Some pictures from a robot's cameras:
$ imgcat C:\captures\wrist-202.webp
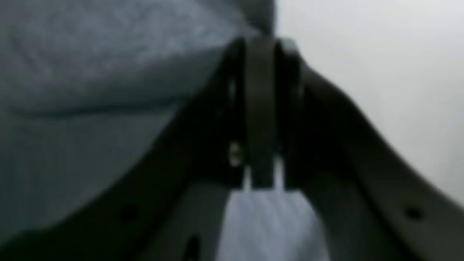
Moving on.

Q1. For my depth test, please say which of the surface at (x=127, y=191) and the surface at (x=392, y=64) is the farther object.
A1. the surface at (x=392, y=64)

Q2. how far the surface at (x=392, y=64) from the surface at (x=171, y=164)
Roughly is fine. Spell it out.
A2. fifteen centimetres

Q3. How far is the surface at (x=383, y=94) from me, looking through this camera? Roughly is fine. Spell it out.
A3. eighteen centimetres

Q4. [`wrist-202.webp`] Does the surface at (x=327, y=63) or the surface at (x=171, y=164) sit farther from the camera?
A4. the surface at (x=327, y=63)

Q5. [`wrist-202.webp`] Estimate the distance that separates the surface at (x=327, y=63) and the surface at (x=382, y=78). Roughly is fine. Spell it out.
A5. three centimetres

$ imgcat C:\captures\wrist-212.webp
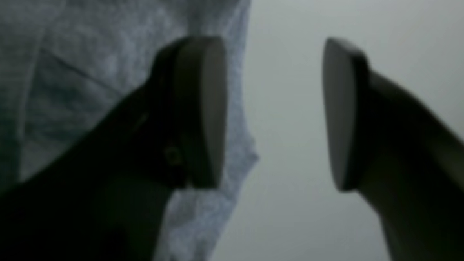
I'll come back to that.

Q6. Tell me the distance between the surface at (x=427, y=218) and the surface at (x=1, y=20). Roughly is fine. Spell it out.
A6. seventeen centimetres

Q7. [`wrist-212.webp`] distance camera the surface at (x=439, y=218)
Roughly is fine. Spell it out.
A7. six centimetres

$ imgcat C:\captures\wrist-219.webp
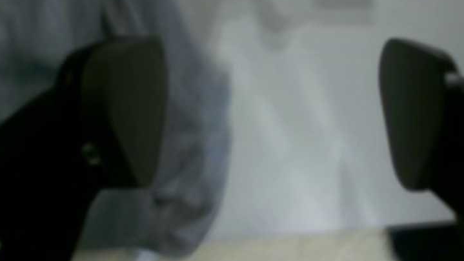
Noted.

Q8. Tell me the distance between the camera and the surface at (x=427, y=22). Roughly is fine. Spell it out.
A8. eighteen centimetres

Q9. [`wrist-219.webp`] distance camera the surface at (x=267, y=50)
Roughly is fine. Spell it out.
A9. nineteen centimetres

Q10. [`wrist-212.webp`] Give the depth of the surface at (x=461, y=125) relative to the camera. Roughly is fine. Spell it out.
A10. thirty-three centimetres

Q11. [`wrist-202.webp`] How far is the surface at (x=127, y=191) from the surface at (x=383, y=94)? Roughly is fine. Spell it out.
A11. sixteen centimetres

